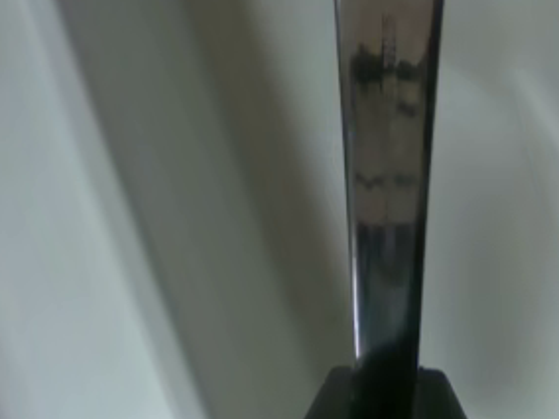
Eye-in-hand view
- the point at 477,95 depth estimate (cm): 15.6
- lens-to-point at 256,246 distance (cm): 16.8
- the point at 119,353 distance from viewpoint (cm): 17.6
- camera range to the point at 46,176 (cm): 17.1
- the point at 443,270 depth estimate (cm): 16.3
